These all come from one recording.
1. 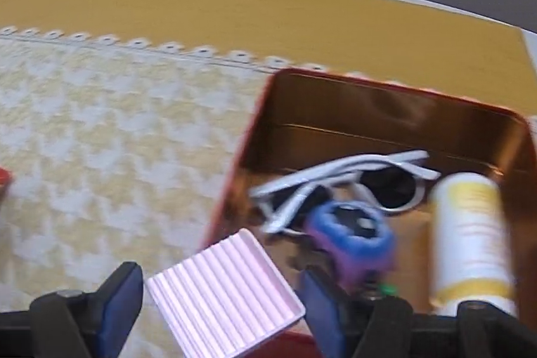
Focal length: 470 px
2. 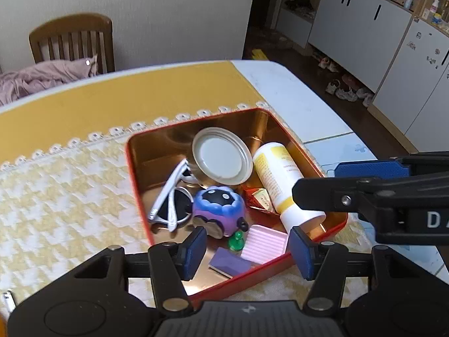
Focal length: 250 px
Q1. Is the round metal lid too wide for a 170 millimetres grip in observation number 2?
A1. No.

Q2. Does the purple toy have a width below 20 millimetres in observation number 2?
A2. No.

